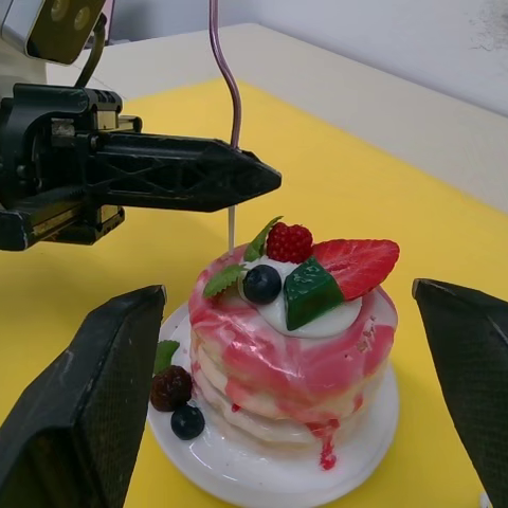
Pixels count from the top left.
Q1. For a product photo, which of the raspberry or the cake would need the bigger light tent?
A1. the cake

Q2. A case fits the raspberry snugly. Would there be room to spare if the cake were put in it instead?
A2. no

